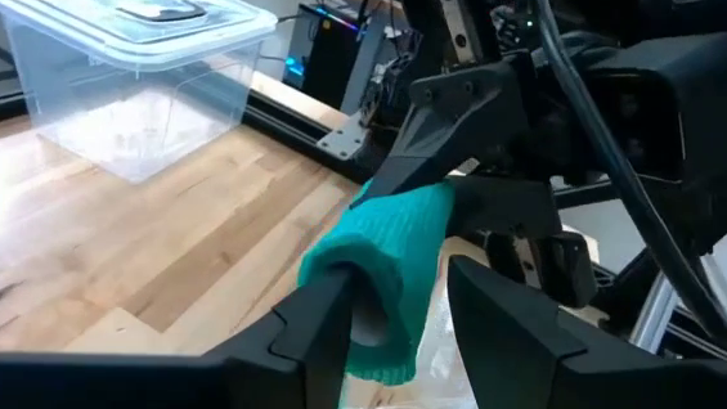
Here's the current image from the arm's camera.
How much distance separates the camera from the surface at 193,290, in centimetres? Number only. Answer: 36.9
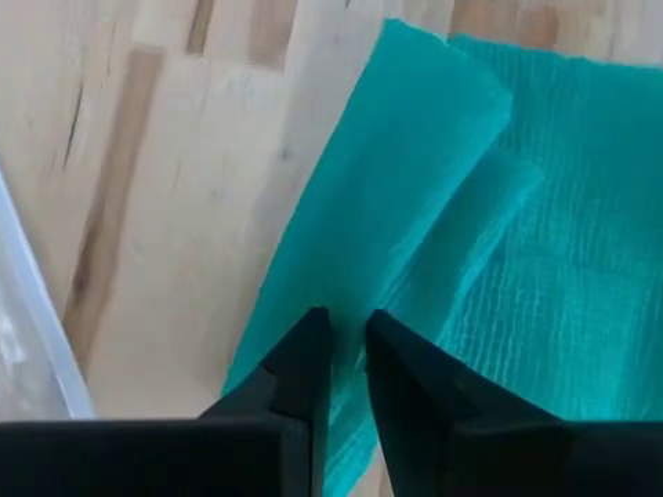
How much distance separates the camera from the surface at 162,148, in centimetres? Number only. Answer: 11.6
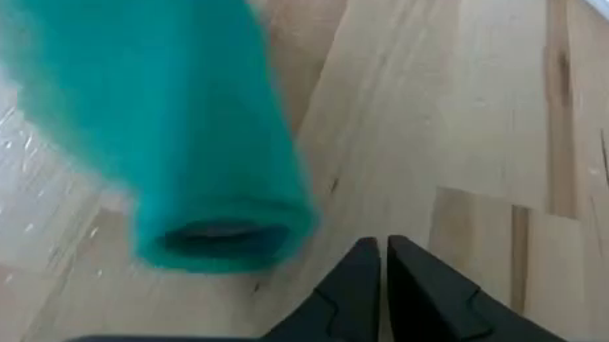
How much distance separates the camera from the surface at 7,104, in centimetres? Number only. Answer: 13.9
